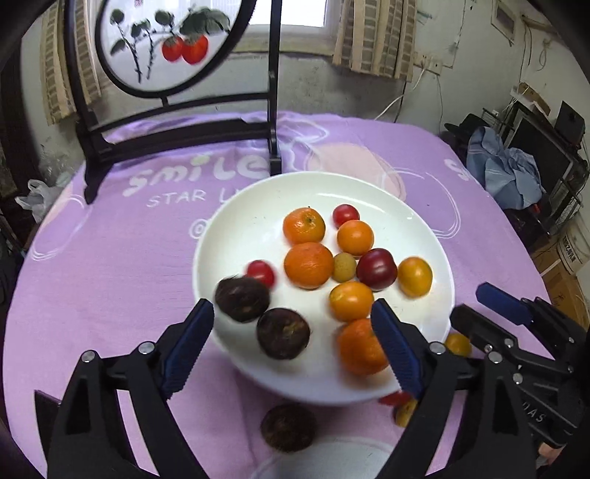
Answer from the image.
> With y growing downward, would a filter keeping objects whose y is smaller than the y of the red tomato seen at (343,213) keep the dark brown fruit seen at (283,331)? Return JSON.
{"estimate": "no"}
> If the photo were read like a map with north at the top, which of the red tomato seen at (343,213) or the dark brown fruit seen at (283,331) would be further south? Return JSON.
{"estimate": "the dark brown fruit"}
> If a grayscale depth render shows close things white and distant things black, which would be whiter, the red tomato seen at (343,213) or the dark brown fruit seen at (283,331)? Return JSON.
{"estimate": "the dark brown fruit"}
